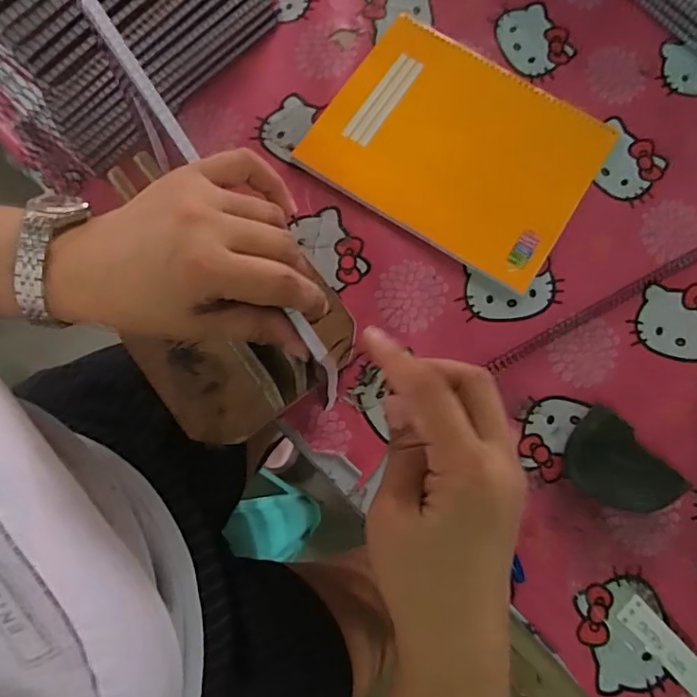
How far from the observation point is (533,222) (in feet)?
1.652

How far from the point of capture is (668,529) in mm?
445

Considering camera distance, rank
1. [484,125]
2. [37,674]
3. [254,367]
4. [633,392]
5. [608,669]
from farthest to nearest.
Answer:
[484,125], [633,392], [608,669], [254,367], [37,674]

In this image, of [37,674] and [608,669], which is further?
[608,669]

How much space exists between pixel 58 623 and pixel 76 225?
0.577ft

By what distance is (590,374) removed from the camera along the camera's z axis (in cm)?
47.9

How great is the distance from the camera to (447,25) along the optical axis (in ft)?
1.844

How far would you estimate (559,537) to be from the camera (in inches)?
17.31

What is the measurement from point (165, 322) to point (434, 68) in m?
0.421

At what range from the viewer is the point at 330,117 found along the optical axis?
52.4cm

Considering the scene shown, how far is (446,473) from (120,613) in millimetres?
143

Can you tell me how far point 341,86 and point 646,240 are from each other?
0.319 m

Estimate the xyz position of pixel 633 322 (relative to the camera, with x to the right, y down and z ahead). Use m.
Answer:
(0.251, -0.023, 0.492)

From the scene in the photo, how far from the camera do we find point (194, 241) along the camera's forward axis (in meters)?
0.234

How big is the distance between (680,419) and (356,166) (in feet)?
1.179

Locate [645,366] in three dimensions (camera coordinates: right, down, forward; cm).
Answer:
(25.7, 1.5, 48.2)

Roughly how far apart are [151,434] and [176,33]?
0.340 meters

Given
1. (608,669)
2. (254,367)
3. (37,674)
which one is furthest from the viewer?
(608,669)

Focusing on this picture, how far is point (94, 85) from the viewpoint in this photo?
439mm

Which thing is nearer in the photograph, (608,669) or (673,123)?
(608,669)

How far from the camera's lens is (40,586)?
20.1 cm

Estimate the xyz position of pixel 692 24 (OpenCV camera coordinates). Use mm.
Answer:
(329, -310, 540)

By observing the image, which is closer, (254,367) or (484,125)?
(254,367)
